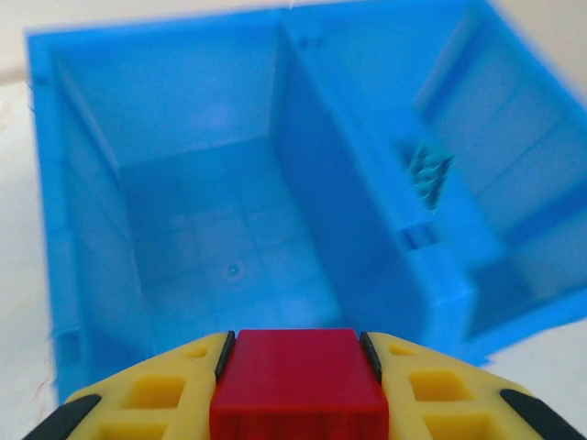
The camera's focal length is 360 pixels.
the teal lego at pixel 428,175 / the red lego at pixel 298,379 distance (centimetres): 26.9
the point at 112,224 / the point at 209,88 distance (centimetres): 11.0
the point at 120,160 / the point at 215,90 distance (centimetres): 9.6
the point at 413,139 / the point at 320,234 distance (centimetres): 15.0
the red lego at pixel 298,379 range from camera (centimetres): 6.5
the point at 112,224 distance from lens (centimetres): 21.9
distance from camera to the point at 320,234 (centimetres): 25.4
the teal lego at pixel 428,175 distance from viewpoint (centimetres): 30.1
